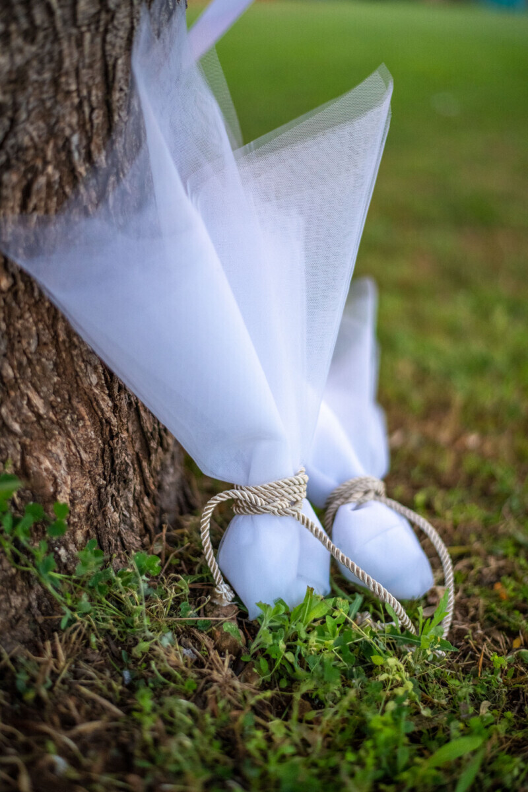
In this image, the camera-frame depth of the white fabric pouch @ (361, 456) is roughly 51 centimeters.
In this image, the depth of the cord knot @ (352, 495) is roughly 46 centimeters.
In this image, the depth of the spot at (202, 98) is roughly 41 centimeters.
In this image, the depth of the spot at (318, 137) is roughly 41 centimeters.
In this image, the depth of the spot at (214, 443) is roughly 41 centimeters.
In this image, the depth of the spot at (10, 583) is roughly 39 centimeters.
